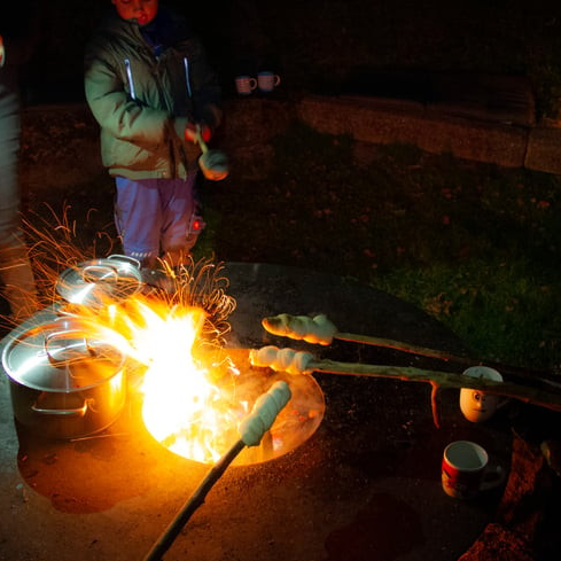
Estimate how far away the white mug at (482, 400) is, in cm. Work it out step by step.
Opposite edges: (480, 365), (480, 422)
Physical size ~ 23.6 cm
Size in pixels = 422 - 365 = 57 px
Focal length ~ 560 px
Depth = focal length * physical size / size in pixels = 560 * 23.6 / 57 = 231.9 cm
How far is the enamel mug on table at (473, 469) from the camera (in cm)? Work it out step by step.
Opposite edges: (440, 471), (507, 472)
Physical size ~ 24.1 cm
Size in pixels = sqrt((507 - 440)**2 + (472 - 471)**2) = 67 px
Depth = focal length * physical size / size in pixels = 560 * 24.1 / 67 = 201.4 cm
